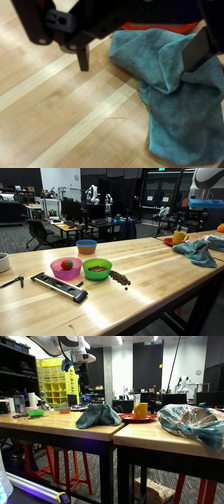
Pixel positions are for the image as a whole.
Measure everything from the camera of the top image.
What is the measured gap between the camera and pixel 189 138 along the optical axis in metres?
0.21

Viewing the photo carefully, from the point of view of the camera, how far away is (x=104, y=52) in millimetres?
273

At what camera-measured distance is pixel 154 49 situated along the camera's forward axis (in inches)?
8.98

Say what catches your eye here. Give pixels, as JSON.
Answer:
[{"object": "plate", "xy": [177, 29]}, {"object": "crumpled teal cloth", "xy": [184, 121]}]

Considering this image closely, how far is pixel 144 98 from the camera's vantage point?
0.24m

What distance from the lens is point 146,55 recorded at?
0.23 metres

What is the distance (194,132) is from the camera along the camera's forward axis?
21.4 cm

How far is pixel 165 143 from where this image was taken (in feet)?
0.71

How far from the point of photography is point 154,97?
0.752 feet
